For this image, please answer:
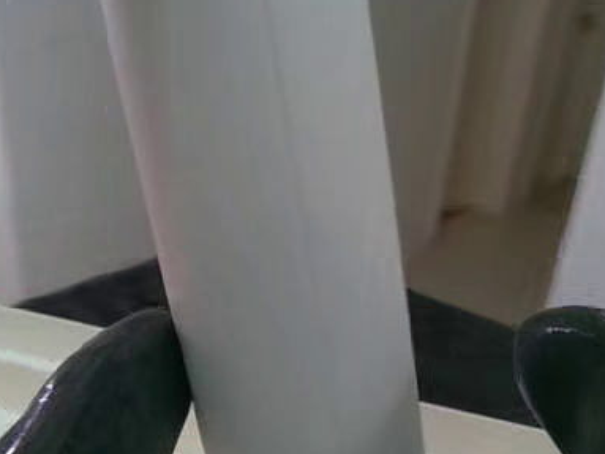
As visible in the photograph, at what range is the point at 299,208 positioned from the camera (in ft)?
0.26

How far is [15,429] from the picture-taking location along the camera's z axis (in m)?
0.07

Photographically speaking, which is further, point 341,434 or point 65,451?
point 341,434

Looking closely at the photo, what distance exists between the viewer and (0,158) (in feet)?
2.72

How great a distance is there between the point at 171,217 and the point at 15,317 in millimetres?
314

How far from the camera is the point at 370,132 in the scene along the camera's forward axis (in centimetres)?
8.5

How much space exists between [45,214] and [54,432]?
92.1cm

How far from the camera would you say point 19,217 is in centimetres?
89.0

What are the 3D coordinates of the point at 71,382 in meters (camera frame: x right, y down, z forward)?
(-0.026, 0.017, 0.071)

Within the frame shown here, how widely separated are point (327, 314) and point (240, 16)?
0.124 ft

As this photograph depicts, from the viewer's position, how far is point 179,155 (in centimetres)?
8.0

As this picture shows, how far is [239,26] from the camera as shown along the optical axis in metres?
0.08

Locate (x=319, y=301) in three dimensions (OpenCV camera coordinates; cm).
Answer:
(0.2, 1.0, 8.3)

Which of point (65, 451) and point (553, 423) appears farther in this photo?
point (553, 423)

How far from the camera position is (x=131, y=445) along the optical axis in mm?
71

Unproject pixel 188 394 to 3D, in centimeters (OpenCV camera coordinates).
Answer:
(-1.6, 2.4, 9.0)

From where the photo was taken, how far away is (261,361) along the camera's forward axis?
0.08m

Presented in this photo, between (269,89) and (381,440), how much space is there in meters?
0.05

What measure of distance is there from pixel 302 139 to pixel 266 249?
14 mm

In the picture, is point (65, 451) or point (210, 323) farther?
point (210, 323)
